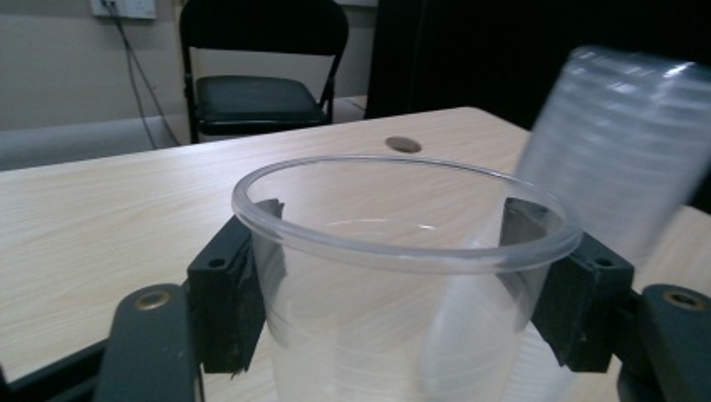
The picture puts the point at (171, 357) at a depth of five centimetres.
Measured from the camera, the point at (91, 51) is one hundred ten centimetres away.
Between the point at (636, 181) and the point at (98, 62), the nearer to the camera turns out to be the point at (636, 181).
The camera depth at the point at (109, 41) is one hundred eleven centimetres.
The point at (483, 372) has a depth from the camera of seven centimetres.
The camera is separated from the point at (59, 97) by one hundred twelve centimetres.
